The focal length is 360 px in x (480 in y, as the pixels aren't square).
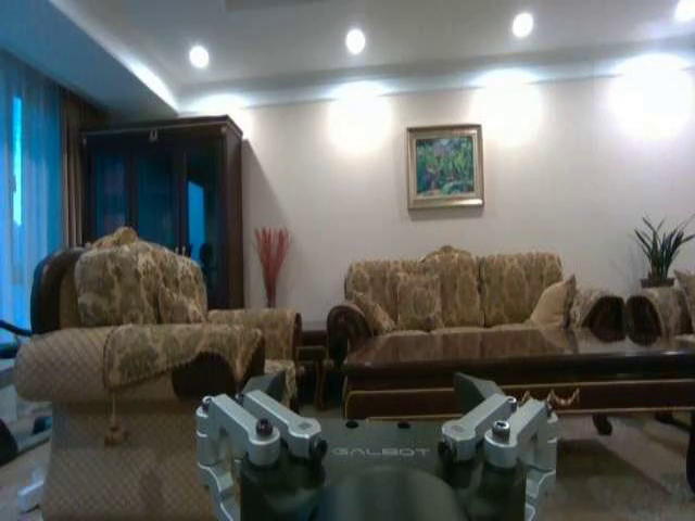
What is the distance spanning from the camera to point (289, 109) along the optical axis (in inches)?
151.58

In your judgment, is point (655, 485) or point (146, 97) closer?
point (655, 485)

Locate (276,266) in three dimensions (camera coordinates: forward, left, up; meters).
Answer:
(3.638, 0.809, -0.027)

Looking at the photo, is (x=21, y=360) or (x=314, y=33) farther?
(x=314, y=33)

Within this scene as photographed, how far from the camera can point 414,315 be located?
124.43 inches

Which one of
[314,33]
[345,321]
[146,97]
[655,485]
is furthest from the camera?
[146,97]

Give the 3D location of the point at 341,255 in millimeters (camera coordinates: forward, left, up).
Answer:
(3737, 136, 59)

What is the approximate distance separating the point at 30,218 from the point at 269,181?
7.160ft

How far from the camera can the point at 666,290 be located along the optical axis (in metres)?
2.40

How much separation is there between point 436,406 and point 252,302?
2.56 metres

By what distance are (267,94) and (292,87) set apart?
0.941 feet

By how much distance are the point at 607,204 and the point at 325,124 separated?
299.6 centimetres

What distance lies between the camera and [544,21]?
3.21m

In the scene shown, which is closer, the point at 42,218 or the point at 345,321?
the point at 345,321

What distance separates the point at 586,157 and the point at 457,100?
1395mm

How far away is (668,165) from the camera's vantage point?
353.7cm

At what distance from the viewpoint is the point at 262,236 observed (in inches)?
140.82

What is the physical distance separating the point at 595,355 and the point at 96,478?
7.295ft

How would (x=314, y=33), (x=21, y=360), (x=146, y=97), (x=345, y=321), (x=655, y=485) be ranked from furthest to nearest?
(x=146, y=97) > (x=314, y=33) > (x=345, y=321) > (x=655, y=485) > (x=21, y=360)

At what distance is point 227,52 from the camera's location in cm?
341.0

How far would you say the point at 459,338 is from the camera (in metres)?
2.22

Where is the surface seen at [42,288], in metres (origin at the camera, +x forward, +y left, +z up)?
(1.526, 1.376, -0.085)

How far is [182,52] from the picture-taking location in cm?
337.1
